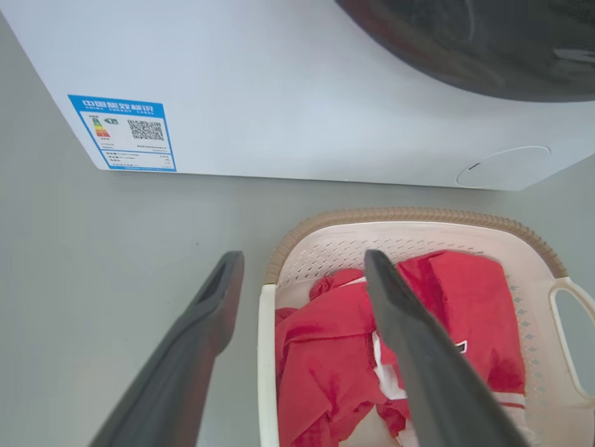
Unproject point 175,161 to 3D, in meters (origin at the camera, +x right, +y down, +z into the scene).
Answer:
(-0.128, -0.065, 0.313)

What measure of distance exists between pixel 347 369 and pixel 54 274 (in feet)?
1.005

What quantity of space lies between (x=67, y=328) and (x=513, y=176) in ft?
1.836

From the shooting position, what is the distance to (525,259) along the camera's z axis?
30.0cm

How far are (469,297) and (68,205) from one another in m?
0.435

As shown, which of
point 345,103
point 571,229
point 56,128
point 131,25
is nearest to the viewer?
point 131,25

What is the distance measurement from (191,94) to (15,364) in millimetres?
298

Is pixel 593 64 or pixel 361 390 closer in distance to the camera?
pixel 593 64

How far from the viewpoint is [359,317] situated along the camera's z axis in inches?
10.88

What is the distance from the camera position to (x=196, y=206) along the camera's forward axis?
1.190 feet

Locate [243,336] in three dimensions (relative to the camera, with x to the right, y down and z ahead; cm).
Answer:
(-5.7, 11.9, 31.9)

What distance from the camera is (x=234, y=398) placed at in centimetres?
30.2

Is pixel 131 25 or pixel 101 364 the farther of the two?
pixel 101 364

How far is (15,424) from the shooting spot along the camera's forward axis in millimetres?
264

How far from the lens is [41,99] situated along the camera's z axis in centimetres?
37.3

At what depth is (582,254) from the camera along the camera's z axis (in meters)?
0.491

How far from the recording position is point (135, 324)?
0.311 m

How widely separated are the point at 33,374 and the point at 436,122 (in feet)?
1.463

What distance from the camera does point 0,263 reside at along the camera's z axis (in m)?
0.304

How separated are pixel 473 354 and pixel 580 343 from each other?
291mm

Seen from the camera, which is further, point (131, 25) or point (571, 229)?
point (571, 229)

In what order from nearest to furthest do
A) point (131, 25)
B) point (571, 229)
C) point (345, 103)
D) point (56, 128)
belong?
1. point (131, 25)
2. point (345, 103)
3. point (56, 128)
4. point (571, 229)

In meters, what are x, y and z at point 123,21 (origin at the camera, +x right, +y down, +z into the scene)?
(-0.101, -0.117, 0.169)
